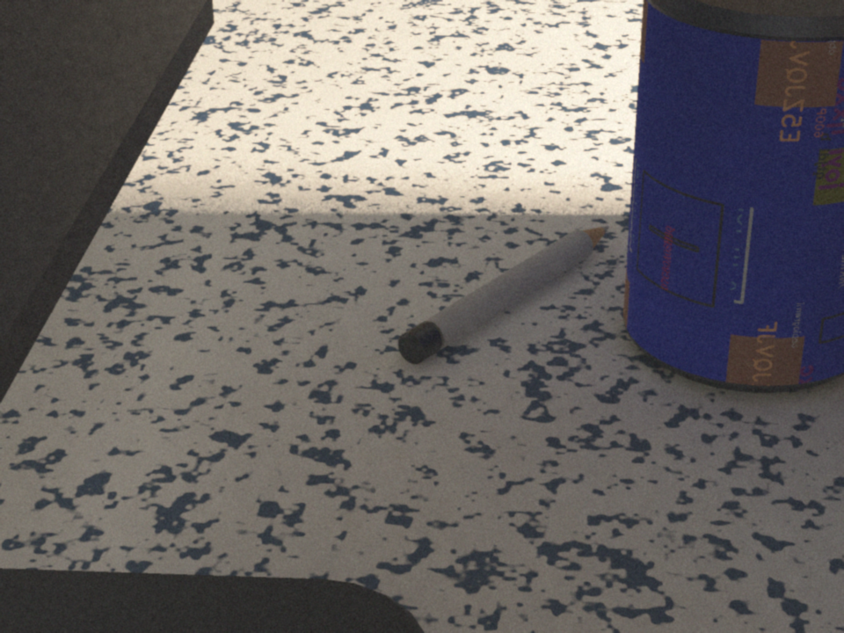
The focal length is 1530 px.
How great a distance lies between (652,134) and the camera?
0.417 metres

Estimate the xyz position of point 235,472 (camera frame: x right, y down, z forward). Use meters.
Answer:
(-0.049, 0.041, 0.402)

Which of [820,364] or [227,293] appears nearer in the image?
[820,364]

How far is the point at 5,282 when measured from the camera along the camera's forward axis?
292 mm

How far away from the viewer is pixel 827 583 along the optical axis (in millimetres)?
361

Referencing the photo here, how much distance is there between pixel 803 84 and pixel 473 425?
12.5cm

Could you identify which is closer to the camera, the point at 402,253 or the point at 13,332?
the point at 13,332

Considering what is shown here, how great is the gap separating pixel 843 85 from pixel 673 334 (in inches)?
3.39

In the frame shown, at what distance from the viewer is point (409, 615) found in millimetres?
337

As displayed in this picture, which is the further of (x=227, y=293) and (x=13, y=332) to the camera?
(x=227, y=293)

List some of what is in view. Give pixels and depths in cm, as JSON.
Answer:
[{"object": "pen", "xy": [497, 295], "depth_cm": 46.9}]

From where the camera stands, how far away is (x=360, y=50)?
2.261 ft

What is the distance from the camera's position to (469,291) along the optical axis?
489 mm

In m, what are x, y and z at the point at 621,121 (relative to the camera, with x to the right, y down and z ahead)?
(0.080, -0.078, 0.613)

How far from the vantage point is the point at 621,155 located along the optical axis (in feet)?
1.914

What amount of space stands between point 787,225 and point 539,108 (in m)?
0.235

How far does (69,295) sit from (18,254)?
0.193 m

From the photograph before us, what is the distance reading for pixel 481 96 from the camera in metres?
0.638
